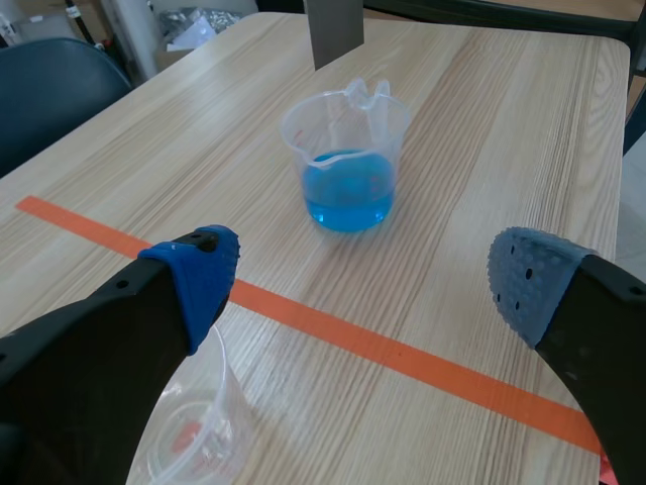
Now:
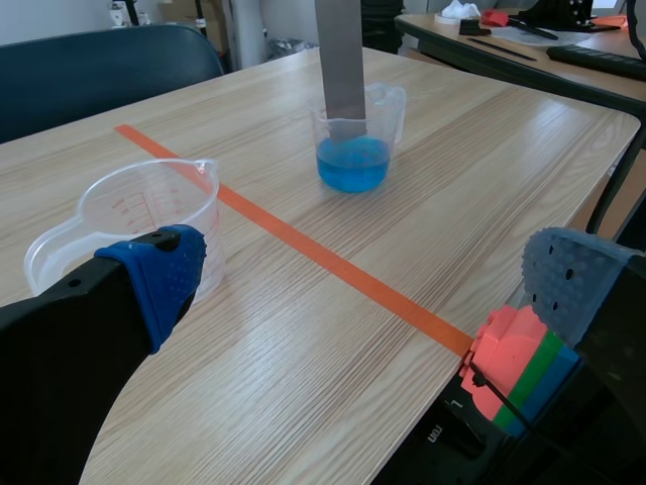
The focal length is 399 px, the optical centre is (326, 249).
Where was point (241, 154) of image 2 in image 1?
[198, 205]
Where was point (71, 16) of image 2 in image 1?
out of view
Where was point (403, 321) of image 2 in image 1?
[504, 419]
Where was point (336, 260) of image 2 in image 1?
[382, 343]
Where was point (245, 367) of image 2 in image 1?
out of view
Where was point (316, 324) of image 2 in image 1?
[400, 461]
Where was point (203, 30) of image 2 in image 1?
[79, 20]
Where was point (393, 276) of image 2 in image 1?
[461, 348]
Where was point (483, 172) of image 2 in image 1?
[496, 157]
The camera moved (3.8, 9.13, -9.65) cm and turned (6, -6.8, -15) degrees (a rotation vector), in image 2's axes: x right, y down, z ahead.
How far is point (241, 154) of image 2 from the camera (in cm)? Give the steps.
Match in image 1: (198, 205)
Lens distortion: small
Without the rotation = (198, 205) rotated by (-6, 6.8, 15) degrees = (259, 223)
Parallax in y = 223 − 154 = 69 px
Pixels from centre = 223 − 249 = -26 px
Depth = (focal length × move down − pixels from centre × move ahead) / parallax = (399 × 9.13 − (-26) × (-9.65)) / 69 = (3642.87 − 250.9) / 69 = 3391.97 / 69 = 49.2 cm
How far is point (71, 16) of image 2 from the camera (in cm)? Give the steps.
Match in image 1: out of view, so can't triangulate
Depth by eye ≈ 171.7 cm
